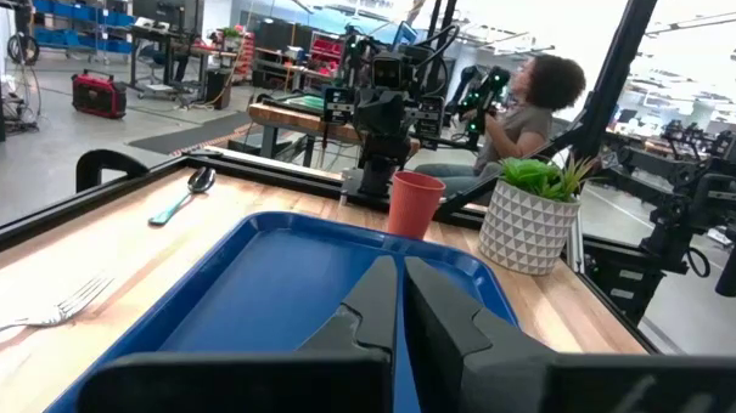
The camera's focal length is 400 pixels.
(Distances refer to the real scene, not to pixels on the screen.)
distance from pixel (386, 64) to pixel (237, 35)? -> 5058 millimetres
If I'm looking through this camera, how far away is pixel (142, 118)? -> 4304 millimetres
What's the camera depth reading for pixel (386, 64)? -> 580 millimetres
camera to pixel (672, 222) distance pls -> 729 millimetres
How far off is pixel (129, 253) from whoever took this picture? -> 432 millimetres
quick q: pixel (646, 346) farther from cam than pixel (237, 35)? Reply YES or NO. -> NO
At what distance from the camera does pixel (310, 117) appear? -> 1713 millimetres
